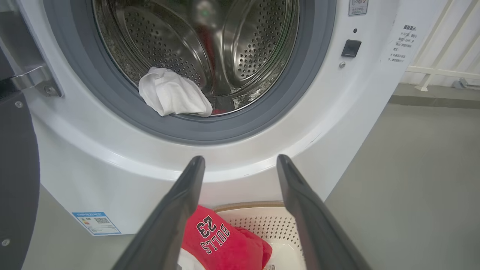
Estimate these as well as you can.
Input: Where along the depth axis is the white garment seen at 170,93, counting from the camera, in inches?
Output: 12.9 inches
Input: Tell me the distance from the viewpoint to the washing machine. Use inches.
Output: 10.8 inches
